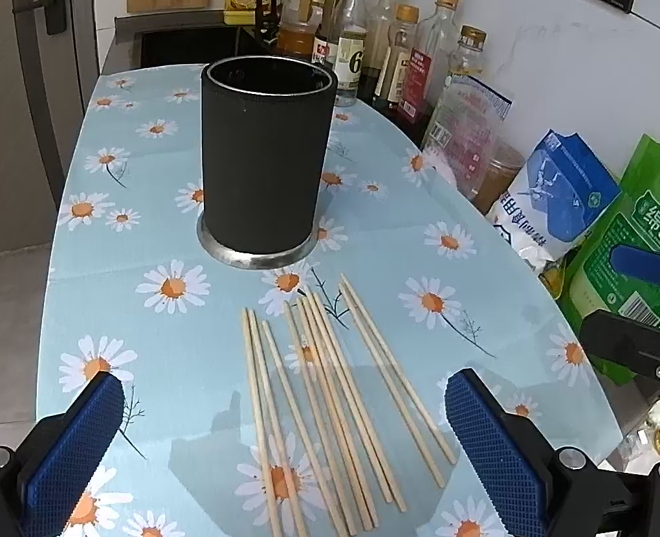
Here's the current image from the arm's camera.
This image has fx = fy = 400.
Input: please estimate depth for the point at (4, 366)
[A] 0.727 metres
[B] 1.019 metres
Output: B
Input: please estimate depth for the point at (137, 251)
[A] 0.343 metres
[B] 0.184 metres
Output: A
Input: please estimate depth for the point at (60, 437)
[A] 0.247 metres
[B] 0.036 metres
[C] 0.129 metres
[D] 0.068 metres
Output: D
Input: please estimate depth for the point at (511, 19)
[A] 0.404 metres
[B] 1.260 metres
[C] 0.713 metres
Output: A
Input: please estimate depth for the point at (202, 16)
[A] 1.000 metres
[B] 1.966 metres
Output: A
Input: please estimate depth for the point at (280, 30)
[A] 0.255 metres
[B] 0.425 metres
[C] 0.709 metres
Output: C
